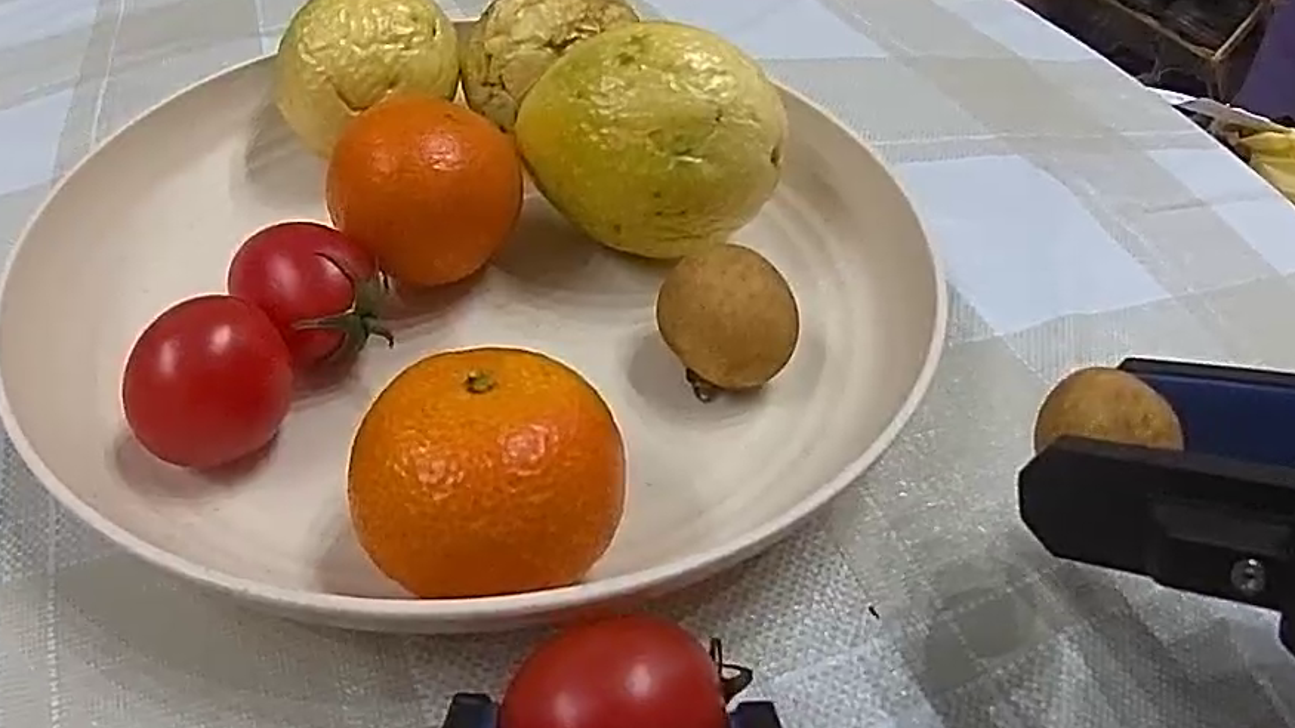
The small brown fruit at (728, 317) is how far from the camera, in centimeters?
roughly 17.5 centimeters
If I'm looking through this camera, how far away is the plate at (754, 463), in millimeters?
roughly 179 millimeters
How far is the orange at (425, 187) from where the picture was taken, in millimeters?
roughly 179 millimeters
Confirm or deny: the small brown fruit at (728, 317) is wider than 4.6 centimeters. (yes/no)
no
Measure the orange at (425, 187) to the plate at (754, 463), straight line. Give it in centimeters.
roughly 8.8 centimeters
